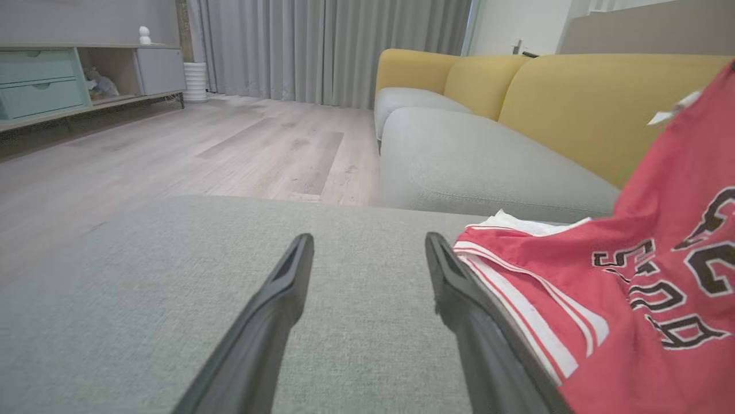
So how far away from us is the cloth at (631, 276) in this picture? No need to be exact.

251 millimeters

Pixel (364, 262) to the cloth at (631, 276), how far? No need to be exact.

248 millimeters

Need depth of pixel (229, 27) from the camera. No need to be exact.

3043 millimeters

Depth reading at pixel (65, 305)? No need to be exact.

199 millimeters

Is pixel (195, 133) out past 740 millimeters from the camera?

Yes

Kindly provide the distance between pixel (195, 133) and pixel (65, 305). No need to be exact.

2010 millimeters

